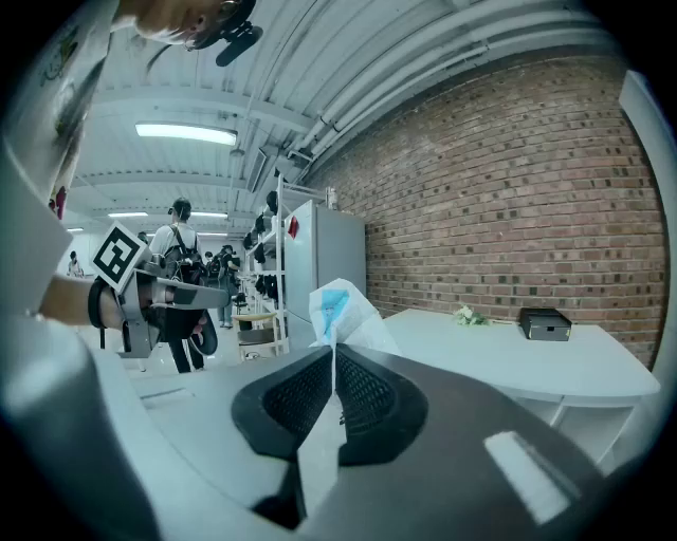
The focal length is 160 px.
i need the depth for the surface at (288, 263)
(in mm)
1333mm.
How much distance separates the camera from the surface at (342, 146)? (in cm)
167.6cm.
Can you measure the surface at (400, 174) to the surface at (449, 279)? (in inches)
34.6in.
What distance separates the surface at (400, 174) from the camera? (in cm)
113.0cm.
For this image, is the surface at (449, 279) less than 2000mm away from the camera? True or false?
True.
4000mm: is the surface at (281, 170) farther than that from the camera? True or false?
False.
